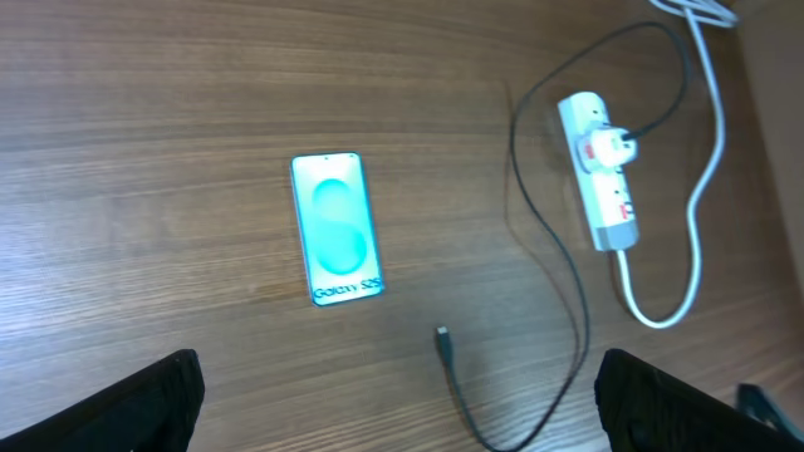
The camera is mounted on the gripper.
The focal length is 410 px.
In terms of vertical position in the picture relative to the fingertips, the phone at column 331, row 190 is further up.
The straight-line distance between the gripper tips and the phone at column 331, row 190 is 0.319 m.
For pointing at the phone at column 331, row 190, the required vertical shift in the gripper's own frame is down.
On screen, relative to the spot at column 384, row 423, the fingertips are higher.
